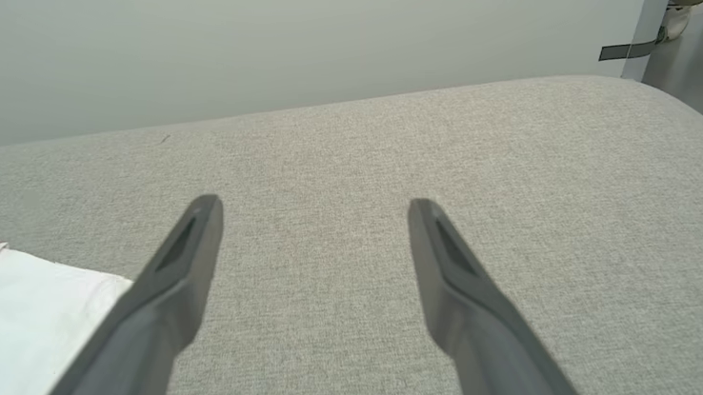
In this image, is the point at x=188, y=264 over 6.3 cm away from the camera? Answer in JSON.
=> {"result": true}
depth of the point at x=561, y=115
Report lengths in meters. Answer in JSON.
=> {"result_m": 0.402}
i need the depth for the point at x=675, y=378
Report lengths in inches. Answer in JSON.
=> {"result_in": 9.1}
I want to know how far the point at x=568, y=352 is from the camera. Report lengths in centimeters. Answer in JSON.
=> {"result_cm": 24.0}
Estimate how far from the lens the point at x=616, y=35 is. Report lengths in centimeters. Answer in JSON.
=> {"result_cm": 61.6}
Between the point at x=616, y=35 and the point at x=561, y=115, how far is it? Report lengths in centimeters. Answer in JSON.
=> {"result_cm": 30.4}
